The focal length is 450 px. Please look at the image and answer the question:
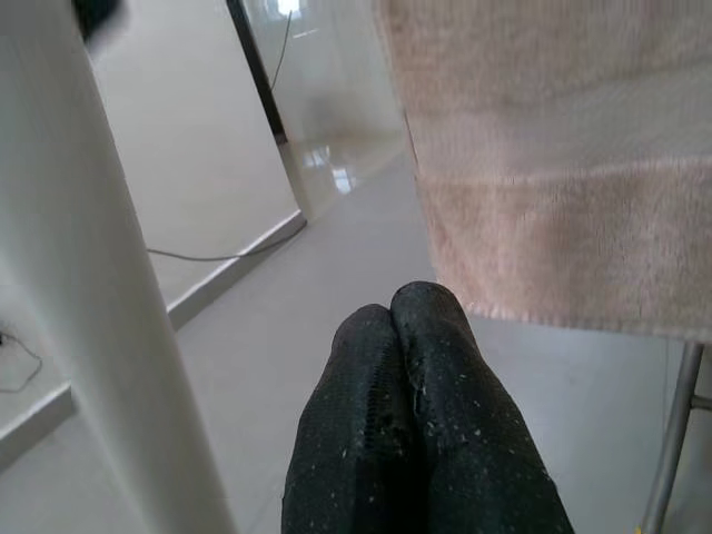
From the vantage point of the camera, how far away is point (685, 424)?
63.3cm

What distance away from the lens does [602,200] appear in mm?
206

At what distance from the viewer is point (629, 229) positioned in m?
0.207

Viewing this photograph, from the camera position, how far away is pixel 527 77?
19.3 cm

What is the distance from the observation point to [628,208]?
0.202 metres

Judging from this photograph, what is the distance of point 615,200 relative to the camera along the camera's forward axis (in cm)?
20.3
